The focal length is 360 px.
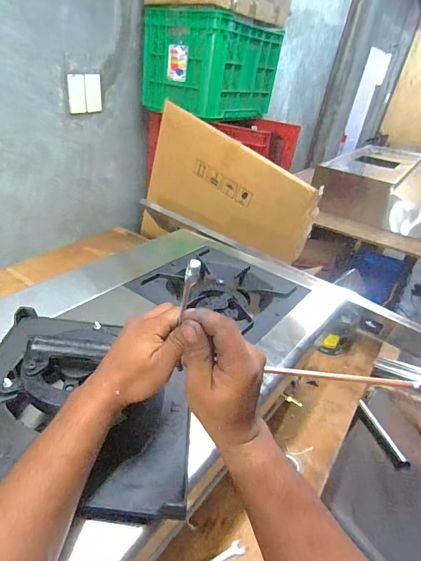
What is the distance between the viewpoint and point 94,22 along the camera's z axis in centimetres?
117.5

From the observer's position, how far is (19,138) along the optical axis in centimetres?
109.2

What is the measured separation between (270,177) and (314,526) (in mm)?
1044

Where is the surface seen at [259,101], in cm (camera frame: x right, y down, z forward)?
(18.7, -70.2, 149.8)

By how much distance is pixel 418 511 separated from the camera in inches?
49.20

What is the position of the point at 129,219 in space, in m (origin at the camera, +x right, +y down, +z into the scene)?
(-0.369, -0.266, 1.585)

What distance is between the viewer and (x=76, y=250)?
1367 mm

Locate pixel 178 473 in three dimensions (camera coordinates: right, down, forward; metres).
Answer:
(-0.036, 0.216, 0.378)

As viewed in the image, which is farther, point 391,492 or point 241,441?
point 391,492

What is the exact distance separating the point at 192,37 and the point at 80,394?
1.266 m

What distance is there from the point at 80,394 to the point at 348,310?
905 millimetres

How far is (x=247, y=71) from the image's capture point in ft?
4.516

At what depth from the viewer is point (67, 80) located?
116.8 cm

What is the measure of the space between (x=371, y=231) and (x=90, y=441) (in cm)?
221.0

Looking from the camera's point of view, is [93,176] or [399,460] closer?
[399,460]

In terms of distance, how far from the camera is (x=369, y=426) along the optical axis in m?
1.216

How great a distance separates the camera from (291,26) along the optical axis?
2.232 m

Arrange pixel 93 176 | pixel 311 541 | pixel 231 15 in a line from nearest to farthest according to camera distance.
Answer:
pixel 311 541, pixel 231 15, pixel 93 176

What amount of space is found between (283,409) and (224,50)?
1.132m

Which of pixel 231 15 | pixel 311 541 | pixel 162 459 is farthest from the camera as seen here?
pixel 231 15

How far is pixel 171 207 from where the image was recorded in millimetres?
1469

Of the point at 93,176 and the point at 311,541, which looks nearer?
the point at 311,541

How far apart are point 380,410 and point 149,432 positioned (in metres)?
1.283
